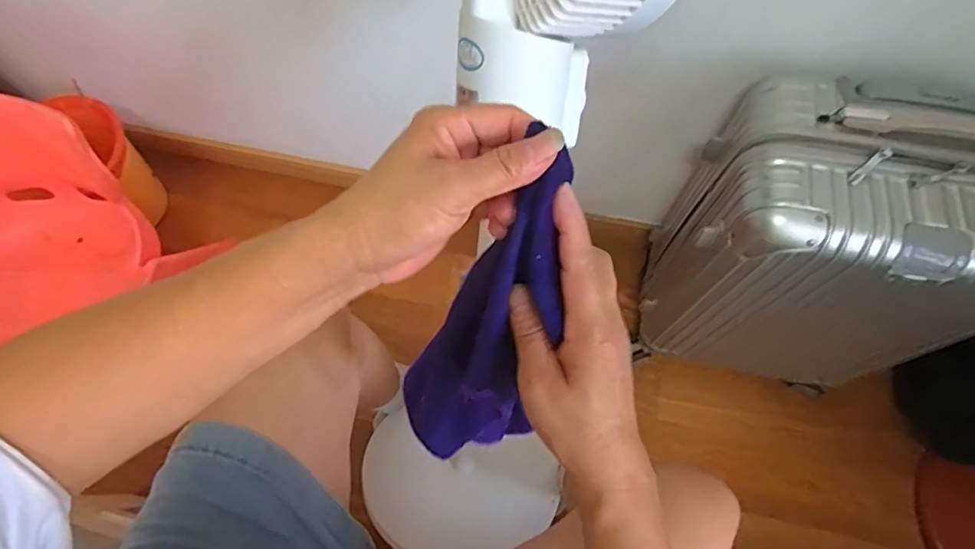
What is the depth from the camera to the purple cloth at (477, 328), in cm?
36.6
